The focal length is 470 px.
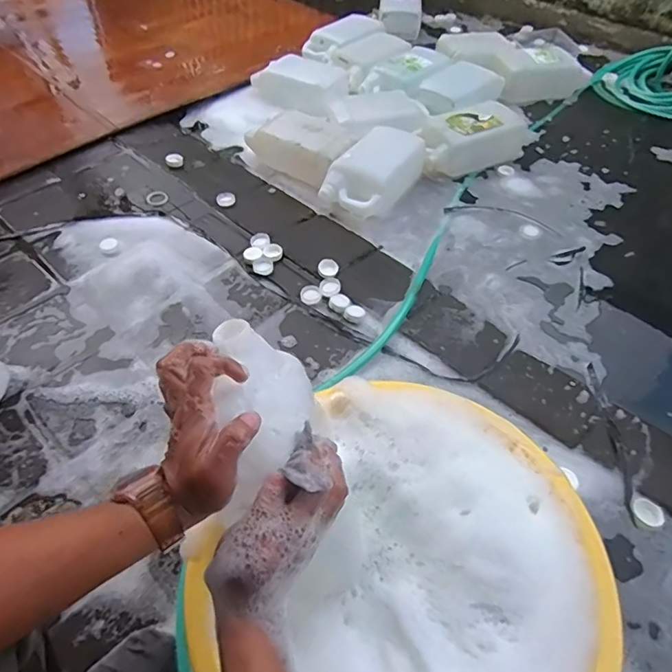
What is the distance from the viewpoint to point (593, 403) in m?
0.917

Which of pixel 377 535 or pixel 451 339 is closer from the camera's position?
pixel 377 535

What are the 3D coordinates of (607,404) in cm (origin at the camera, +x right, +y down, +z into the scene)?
(52.7, 13.3, 91.9)

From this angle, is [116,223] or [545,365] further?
[116,223]

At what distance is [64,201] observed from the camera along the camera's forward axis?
1.285 metres

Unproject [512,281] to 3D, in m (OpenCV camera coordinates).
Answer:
(0.424, -0.131, 1.139)

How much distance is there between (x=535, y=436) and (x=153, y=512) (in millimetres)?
700

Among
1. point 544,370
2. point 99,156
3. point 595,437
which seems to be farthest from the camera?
point 99,156

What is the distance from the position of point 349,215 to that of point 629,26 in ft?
6.267

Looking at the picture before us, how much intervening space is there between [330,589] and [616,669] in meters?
0.315

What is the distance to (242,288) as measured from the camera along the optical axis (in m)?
1.079

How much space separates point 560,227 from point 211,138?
111.2 centimetres

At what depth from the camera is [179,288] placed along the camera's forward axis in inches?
42.48

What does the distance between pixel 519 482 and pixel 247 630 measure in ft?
1.319

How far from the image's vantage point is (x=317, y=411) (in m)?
0.673

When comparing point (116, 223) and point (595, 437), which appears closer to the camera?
point (595, 437)

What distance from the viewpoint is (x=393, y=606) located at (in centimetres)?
56.4

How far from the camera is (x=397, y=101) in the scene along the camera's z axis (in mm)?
1545

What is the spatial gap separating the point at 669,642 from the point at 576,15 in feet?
8.539

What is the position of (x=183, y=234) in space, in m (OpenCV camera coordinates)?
(-0.386, -0.256, 1.197)

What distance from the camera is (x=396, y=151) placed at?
128.2cm

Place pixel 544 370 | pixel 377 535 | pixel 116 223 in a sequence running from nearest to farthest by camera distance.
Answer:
1. pixel 377 535
2. pixel 544 370
3. pixel 116 223

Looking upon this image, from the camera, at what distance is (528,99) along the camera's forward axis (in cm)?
174.0
